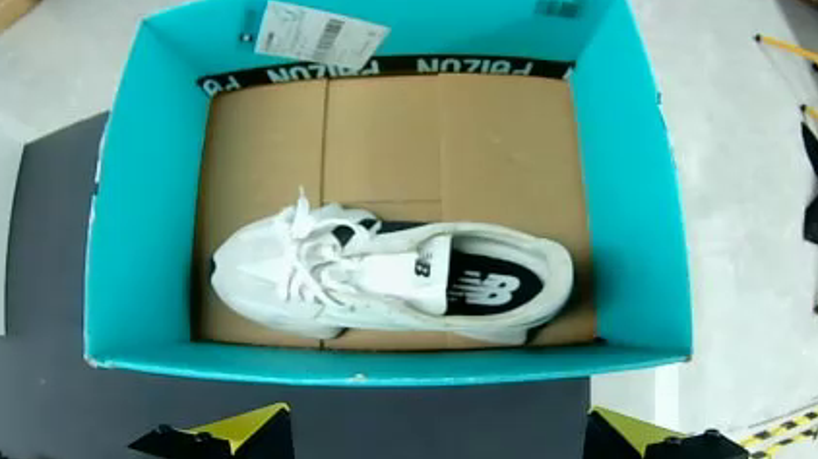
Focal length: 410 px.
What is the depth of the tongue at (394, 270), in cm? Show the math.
Real size ≈ 5.9 cm
Edge pixels: (360, 268), (447, 275)
Size in the image = sqrt((447 - 360)^2 + (275 - 268)^2) = 87 px
Depth = focal length * real size / size in the image = 410 * 5.9 / 87 = 27.8 cm
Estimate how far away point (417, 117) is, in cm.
38.5
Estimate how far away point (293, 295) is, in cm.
28.0
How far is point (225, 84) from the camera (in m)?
0.365
